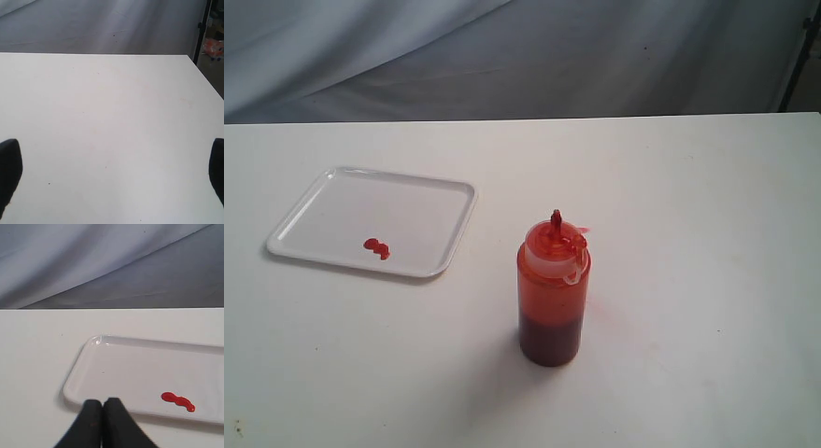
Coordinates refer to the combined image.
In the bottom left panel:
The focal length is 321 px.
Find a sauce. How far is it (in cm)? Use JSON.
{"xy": [178, 401], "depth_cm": 43.0}
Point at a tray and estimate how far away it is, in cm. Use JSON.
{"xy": [120, 363], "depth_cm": 51.1}
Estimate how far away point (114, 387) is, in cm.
45.9
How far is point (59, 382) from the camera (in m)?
0.473
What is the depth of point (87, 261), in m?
1.077
